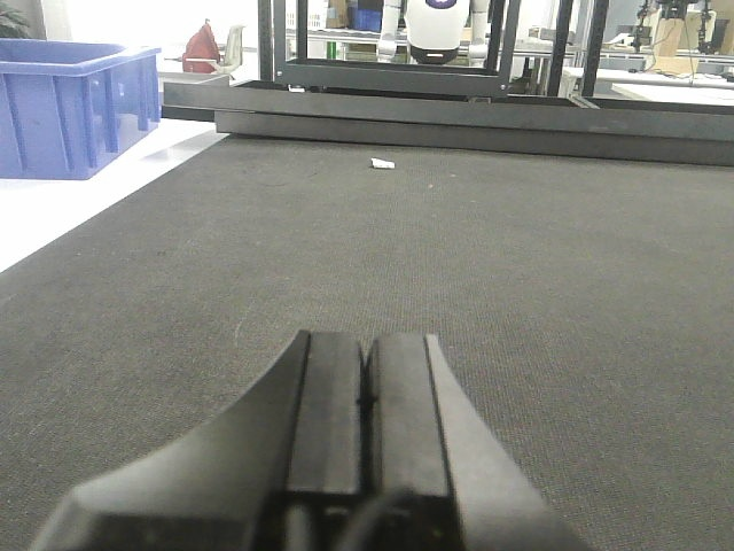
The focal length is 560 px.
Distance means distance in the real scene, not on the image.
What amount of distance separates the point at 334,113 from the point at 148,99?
1.118 ft

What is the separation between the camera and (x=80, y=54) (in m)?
1.002

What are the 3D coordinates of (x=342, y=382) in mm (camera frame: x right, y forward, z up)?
(-2, 97, -23)

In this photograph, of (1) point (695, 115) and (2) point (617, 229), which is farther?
(1) point (695, 115)

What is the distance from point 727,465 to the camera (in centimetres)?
29.4

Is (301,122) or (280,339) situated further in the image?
(301,122)

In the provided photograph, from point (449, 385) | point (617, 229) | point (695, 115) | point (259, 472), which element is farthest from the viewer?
point (695, 115)

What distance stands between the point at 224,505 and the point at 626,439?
12.02 inches

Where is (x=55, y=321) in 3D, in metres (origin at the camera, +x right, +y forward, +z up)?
(-0.208, 0.402, -0.051)

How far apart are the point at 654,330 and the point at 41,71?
762 mm

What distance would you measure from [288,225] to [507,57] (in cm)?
112.4

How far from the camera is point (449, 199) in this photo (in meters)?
0.699

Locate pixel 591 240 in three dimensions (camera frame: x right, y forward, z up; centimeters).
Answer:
(24.6, 58.9, 1.0)

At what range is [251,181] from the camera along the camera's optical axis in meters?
0.745

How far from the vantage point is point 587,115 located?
2.950ft

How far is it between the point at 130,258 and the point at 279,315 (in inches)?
6.84

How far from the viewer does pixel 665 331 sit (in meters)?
0.421

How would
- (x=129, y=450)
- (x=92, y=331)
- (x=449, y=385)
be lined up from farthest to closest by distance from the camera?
(x=92, y=331) > (x=129, y=450) > (x=449, y=385)

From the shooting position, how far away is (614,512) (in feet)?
0.864

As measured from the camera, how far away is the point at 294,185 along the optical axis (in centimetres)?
73.2

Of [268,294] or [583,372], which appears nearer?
[583,372]

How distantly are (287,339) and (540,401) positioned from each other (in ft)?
0.548

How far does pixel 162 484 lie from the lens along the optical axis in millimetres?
67
